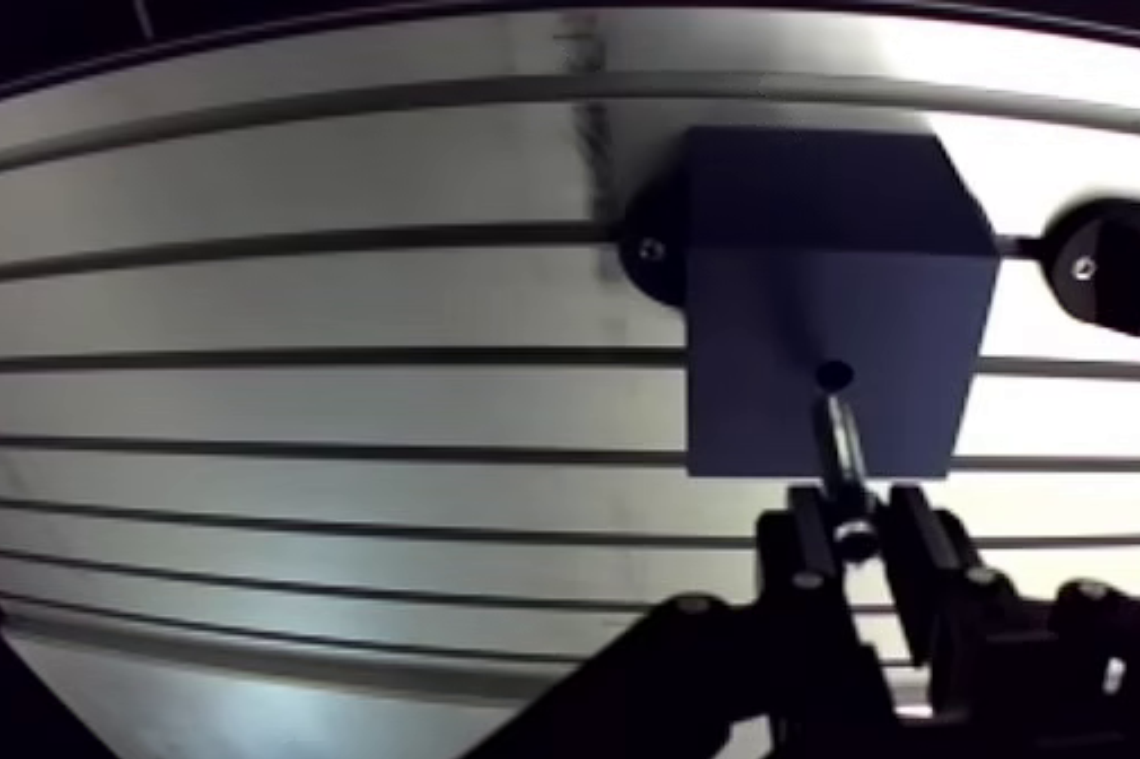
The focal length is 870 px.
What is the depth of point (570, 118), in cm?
24.1
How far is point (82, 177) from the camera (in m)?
0.25
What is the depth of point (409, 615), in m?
0.42
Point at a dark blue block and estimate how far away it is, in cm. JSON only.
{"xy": [840, 251], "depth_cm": 19.3}
